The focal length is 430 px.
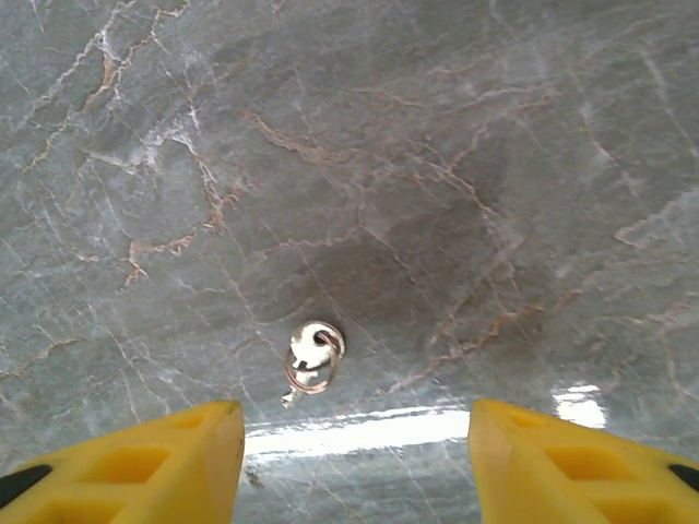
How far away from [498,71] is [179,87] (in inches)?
3.16

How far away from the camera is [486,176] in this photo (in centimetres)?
10.1

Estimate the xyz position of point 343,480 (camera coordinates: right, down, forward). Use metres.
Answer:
(-0.003, 0.065, 0.124)

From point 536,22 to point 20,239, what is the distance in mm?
156

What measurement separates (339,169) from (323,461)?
8.3 centimetres

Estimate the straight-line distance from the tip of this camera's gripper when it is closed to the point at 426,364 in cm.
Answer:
2.8

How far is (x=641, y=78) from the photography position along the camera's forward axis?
0.091 m

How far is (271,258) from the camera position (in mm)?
116

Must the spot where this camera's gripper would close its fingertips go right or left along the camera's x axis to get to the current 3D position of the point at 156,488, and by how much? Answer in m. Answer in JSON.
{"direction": "left", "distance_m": 0.028}

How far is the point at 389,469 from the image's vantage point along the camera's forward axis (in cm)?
12.1

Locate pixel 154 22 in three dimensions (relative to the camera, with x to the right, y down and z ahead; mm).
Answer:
(-52, -61, 110)

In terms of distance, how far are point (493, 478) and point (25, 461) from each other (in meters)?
0.160

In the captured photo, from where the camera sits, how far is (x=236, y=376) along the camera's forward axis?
0.409ft

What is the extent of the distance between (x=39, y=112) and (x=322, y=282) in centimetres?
9.5

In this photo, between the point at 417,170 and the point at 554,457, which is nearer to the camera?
the point at 554,457

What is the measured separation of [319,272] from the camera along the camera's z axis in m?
0.114

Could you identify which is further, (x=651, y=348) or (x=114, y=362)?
(x=114, y=362)

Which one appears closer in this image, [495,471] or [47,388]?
[495,471]

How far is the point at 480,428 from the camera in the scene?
0.086 metres

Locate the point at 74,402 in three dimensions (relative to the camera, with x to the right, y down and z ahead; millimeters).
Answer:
(-92, 47, 139)

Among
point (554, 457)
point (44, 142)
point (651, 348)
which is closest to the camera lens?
point (554, 457)

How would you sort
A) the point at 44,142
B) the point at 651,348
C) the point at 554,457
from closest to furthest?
the point at 554,457, the point at 651,348, the point at 44,142

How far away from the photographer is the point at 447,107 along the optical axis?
0.100m

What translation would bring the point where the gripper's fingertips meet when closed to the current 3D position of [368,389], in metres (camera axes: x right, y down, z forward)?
(0.004, 0.001, 0.023)

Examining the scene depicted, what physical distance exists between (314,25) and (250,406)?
0.105 meters

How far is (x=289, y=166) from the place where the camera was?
0.110 meters

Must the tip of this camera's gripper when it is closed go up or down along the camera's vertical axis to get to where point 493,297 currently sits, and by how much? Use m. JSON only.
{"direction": "up", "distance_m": 0.025}
